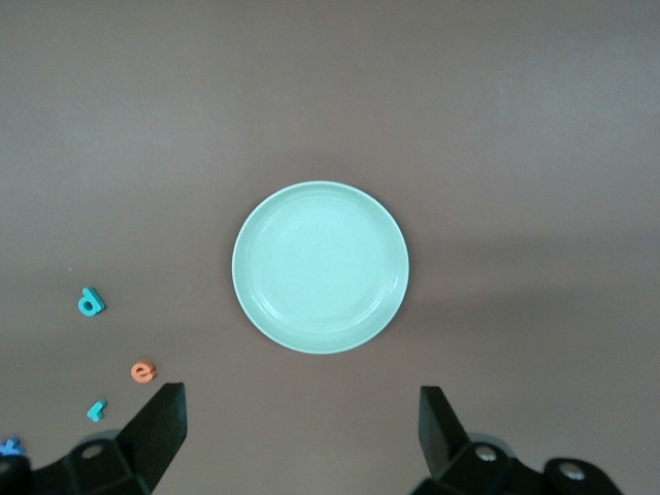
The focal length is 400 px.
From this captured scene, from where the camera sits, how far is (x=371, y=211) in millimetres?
444

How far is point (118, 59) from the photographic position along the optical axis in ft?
1.413

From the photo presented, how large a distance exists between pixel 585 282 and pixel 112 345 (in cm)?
58.0

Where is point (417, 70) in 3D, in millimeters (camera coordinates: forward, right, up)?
(432, 92, 194)

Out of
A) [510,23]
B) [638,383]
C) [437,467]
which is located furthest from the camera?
[638,383]

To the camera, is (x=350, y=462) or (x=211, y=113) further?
(x=350, y=462)

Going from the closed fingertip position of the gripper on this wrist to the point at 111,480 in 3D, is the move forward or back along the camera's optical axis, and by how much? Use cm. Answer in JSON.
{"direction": "back", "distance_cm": 6.9}

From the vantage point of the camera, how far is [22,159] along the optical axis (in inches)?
17.72

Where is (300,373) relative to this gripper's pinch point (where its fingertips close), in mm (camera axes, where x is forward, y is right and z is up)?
(333, -29, -95)

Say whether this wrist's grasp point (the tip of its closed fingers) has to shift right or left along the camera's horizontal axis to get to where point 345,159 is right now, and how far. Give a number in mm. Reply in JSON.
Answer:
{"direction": "right", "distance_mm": 26}

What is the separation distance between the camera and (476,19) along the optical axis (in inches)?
16.63

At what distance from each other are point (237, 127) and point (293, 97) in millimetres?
70

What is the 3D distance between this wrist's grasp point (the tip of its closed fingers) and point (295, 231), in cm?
30.8

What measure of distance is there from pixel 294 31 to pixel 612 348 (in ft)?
1.735

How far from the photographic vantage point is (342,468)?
52.1 cm

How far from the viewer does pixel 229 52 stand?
0.429 meters

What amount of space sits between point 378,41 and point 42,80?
1.217 ft

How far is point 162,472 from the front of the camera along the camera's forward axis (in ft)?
0.415

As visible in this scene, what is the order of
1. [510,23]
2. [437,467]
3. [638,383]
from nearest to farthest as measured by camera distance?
[437,467], [510,23], [638,383]

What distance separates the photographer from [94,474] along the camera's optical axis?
0.097 meters

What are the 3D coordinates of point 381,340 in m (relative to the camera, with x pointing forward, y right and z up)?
(0.488, 0.059, -0.112)

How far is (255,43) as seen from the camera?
16.83 inches

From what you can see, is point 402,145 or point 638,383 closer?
point 402,145

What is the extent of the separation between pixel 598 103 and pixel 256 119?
38.0cm

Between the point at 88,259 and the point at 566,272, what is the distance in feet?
1.868

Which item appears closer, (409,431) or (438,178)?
(438,178)

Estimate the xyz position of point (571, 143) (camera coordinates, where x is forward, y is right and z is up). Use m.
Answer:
(0.445, 0.269, 0.119)
